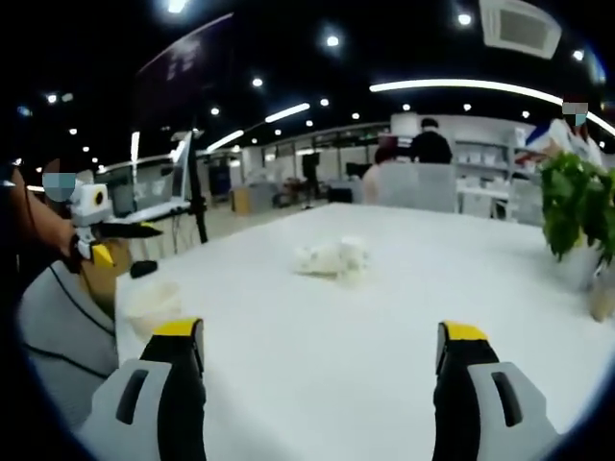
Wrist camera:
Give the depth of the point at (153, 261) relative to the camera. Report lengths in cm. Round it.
45 centimetres.
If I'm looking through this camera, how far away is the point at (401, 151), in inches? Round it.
107 inches.
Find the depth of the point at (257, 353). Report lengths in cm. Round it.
21 centimetres.
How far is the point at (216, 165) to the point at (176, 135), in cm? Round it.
166 centimetres.
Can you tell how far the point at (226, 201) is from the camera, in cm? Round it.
584 centimetres.
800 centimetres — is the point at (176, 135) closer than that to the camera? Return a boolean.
True
